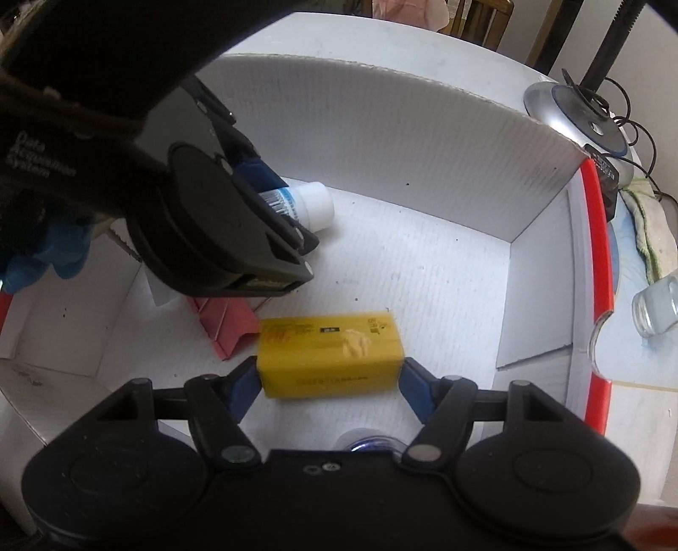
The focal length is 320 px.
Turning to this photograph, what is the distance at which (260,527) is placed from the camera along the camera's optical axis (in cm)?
3.8

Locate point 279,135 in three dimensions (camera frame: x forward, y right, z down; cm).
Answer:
(19.3, -3.6, -10.4)

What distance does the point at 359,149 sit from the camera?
0.19 meters

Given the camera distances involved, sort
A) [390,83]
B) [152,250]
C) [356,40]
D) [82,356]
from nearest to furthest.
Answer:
[152,250], [390,83], [82,356], [356,40]

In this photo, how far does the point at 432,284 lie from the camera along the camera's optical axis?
207mm

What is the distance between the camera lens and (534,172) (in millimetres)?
149

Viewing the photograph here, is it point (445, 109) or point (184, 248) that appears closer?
point (184, 248)

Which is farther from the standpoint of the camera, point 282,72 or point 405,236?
point 405,236

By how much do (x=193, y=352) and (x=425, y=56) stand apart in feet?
1.37

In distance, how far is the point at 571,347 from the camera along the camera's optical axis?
0.367 ft

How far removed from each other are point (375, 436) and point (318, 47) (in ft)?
1.37

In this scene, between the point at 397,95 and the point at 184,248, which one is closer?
the point at 184,248

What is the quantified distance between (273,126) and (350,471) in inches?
7.85

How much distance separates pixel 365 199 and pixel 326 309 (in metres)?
0.09

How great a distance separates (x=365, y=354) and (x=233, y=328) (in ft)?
0.29

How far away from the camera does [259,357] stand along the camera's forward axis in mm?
129

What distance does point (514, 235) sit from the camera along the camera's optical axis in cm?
20.7

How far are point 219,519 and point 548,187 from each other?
8.39 inches

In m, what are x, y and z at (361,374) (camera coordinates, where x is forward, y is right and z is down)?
(0.134, 0.012, 0.036)

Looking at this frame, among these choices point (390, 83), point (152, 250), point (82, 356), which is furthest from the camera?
point (82, 356)

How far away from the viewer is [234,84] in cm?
15.7

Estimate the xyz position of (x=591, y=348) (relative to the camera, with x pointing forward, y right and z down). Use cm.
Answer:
(9.6, 10.6, 2.4)

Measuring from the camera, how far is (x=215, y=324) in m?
0.18
